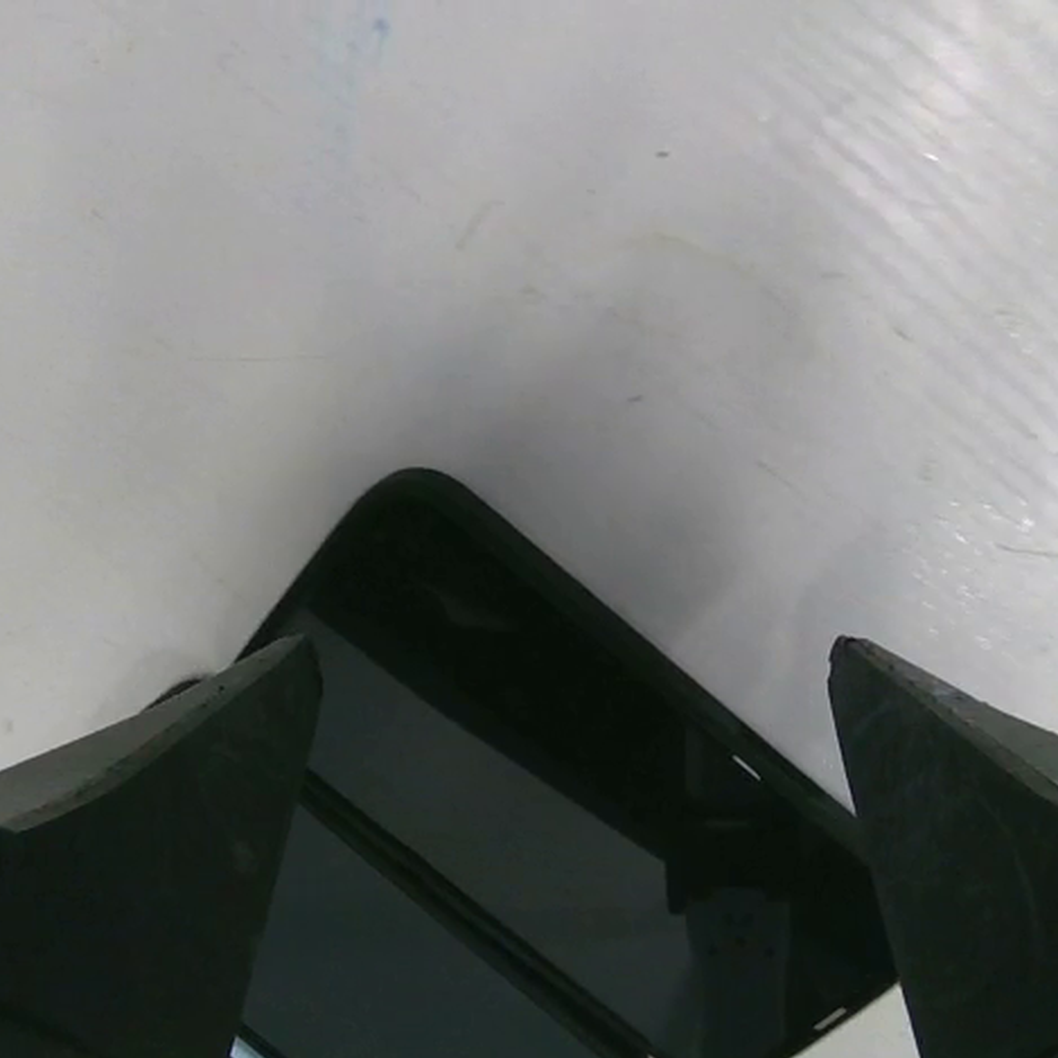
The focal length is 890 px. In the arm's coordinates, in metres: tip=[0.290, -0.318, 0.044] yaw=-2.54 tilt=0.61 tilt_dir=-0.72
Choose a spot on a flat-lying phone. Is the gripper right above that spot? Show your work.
Flat-lying phone: pixel (533, 858)
Going straight down, the gripper lands at: (593, 611)
Gap right in the image ~ -0.013 m
Gap up in the image ~ -0.058 m
Image right, in the arm's axes = (cos(yaw), sin(yaw)) = (cos(-2.54), sin(-2.54)) = (-0.824, -0.566)
Image up, in the arm's axes = (-sin(yaw), cos(yaw)) = (0.566, -0.824)
Move = gap right * image right + gap up * image up = -0.013 * (-0.824, -0.566) + (-0.058) * (0.566, -0.824) = (-0.022, 0.055) m
Target = tip + move = (0.290, -0.318) + (-0.022, 0.055) = (0.268, -0.263) m
Length of the move = sqrt((-0.022)**2 + 0.055**2) = 0.059 m
Lined up (within 0.02 m)? 0.059 >= 0.02, so no
